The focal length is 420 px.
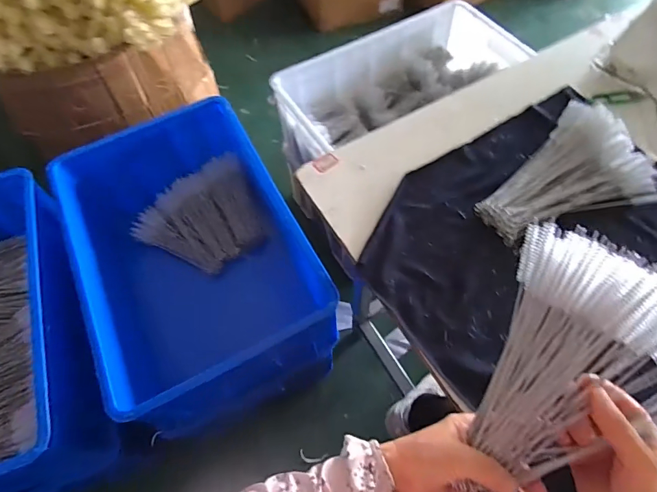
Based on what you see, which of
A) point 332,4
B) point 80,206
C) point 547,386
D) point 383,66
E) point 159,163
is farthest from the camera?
point 332,4

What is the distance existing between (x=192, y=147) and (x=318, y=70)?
1.217 feet

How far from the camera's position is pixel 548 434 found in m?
0.36

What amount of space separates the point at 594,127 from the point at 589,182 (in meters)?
0.09

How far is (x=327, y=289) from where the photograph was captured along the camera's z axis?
0.73 metres

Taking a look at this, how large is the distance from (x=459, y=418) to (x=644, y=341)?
0.545 ft

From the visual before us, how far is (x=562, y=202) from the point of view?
577 mm

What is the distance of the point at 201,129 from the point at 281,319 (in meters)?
0.51

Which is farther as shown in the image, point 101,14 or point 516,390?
point 101,14

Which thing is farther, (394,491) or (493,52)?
(493,52)

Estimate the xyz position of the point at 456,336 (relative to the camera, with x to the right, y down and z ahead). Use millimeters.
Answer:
(156, 111, 511)

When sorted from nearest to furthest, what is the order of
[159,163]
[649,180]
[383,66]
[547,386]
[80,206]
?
[547,386] → [649,180] → [80,206] → [159,163] → [383,66]

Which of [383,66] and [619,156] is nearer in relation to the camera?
[619,156]

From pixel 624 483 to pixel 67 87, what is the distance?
1333 mm

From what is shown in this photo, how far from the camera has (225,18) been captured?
1818 mm

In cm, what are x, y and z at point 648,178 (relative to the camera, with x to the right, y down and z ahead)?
(44.5, -9.4, 58.3)

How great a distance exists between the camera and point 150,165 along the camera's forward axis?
1.01 m

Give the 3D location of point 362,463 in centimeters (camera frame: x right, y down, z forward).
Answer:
(3.0, 19.1, 36.9)

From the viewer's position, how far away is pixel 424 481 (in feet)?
1.20

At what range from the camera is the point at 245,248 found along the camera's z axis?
1020 millimetres

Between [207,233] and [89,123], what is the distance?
524 mm

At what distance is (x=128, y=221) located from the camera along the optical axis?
40.00 inches

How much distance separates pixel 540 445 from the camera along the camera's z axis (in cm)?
36.8
